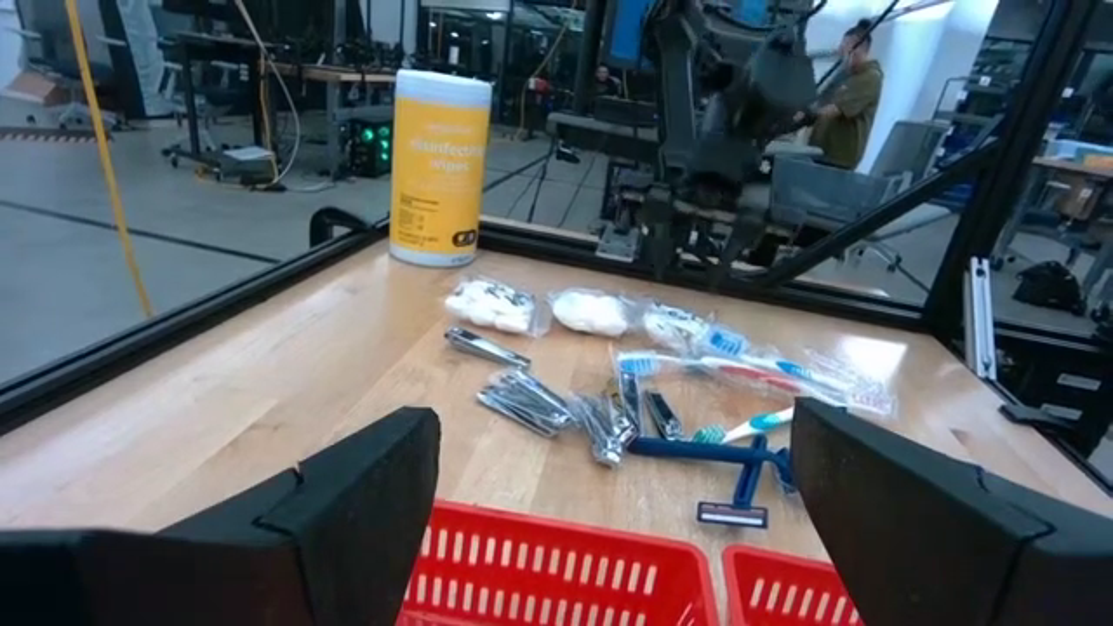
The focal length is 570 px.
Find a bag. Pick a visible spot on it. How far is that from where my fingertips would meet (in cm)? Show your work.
Where the fingertips would meet: at (613, 416), depth ≈ 11.0 cm
Bag: at (1049, 289), depth ≈ 369.7 cm
Ahead = object depth − fingertip depth = 369.7 − 11.0 = 358.7 cm
Right of the fingertips ≈ 323.5 cm
Down from the fingertips ≈ -21.1 cm
Distance = √(ahead² + right² + down²) = √(358.7² + 323.5² + (-21.1)²) = 483.5 cm
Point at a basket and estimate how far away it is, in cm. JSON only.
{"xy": [512, 567], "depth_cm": 24.8}
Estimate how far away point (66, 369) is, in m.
0.357
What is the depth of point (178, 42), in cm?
380.5
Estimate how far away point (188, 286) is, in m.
2.479
